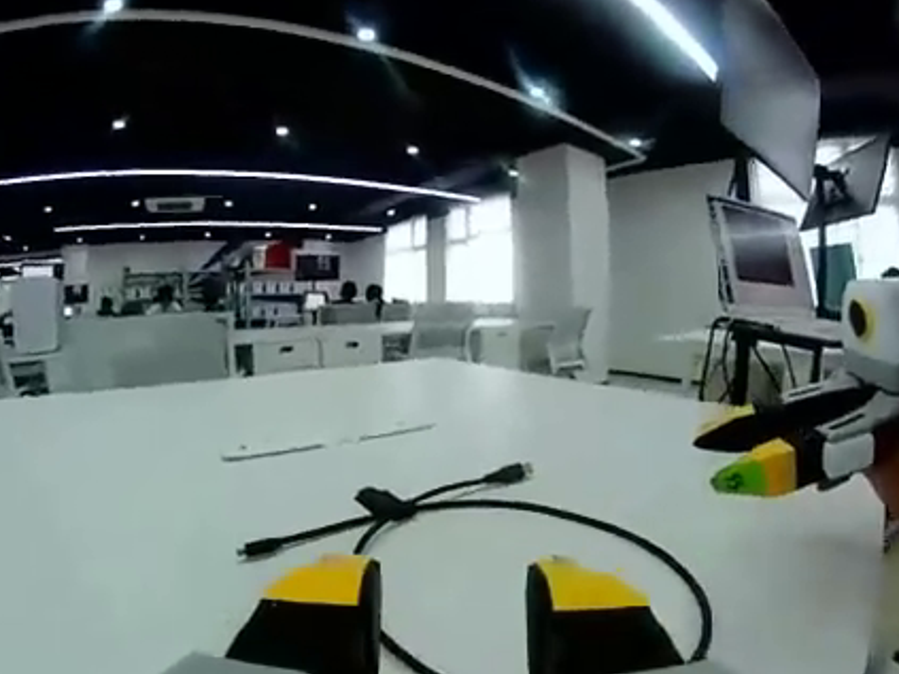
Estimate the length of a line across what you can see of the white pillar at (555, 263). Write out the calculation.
Actual size ≈ 109.0 cm
Edge pixels: (517, 263), (608, 263)
Size in pixels = 608 − 517 = 91 px
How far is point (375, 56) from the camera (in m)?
3.255
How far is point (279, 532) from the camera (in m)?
0.340
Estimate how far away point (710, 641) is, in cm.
18.2
